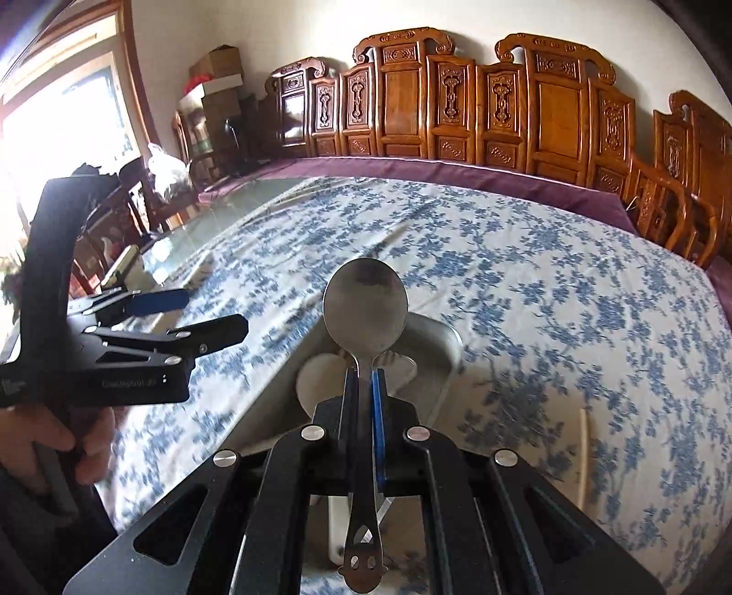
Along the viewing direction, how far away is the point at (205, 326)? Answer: About 14 centimeters
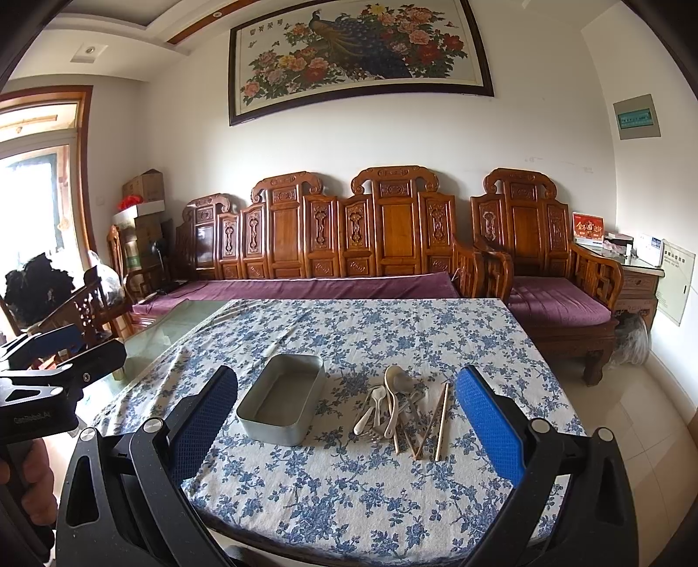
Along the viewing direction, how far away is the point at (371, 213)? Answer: About 152 centimeters
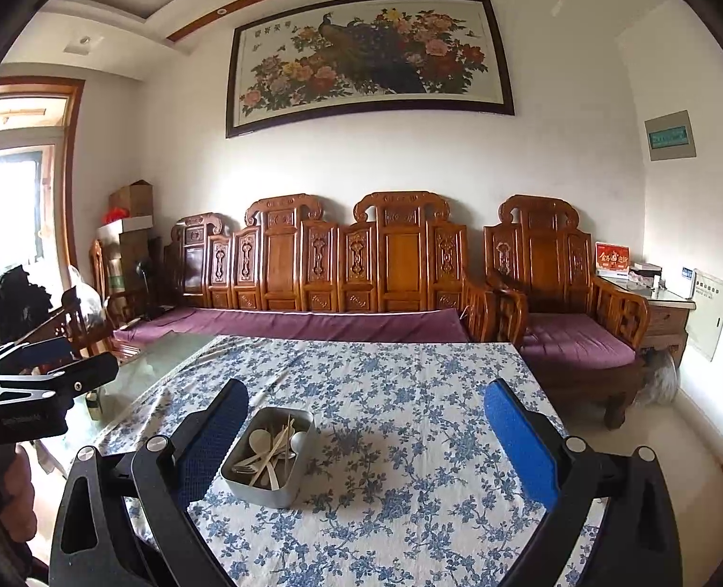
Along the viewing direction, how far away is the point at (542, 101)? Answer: About 121 centimeters
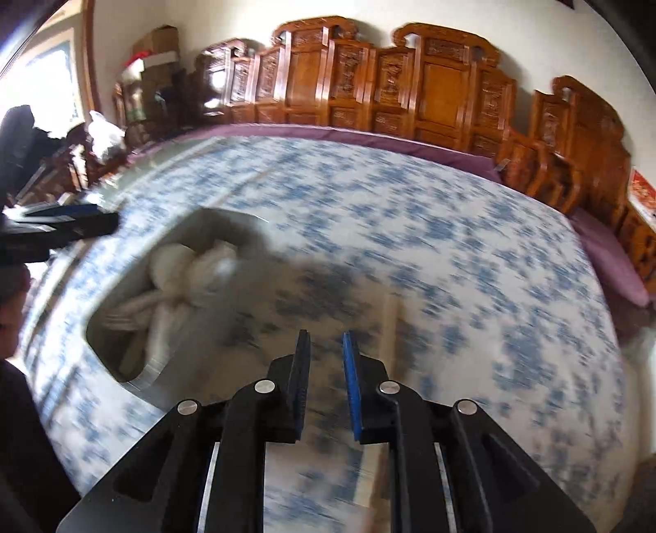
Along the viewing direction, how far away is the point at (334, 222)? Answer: About 33 centimeters
